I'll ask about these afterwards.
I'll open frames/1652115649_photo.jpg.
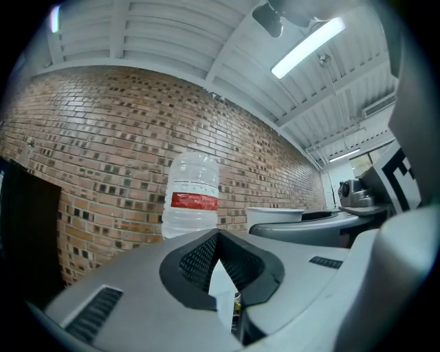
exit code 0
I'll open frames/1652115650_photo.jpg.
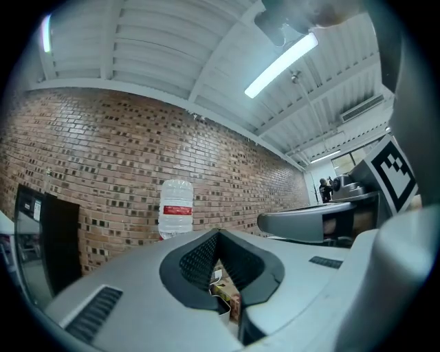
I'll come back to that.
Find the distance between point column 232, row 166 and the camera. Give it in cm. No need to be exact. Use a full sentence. Point column 232, row 166 lies at roughly 150 centimetres from the camera.
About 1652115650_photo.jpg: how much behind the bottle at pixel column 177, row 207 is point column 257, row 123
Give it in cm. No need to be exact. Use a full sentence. From the camera, point column 257, row 123 is more distant than the bottle at pixel column 177, row 207 by 161 centimetres.
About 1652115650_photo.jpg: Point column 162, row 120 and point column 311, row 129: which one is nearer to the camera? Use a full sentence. When point column 162, row 120 and point column 311, row 129 are compared by distance to the camera, the closer is point column 162, row 120.
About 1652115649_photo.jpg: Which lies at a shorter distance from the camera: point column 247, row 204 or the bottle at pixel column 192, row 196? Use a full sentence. Comparing point column 247, row 204 and the bottle at pixel column 192, row 196, the smaller distance from the camera belongs to the bottle at pixel column 192, row 196.
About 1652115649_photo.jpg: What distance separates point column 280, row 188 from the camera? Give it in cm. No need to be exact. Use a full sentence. The camera is separated from point column 280, row 188 by 125 centimetres.
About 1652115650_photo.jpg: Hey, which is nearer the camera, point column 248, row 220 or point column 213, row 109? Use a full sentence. From the camera's viewpoint, the closer of point column 248, row 220 and point column 213, row 109 is point column 248, row 220.
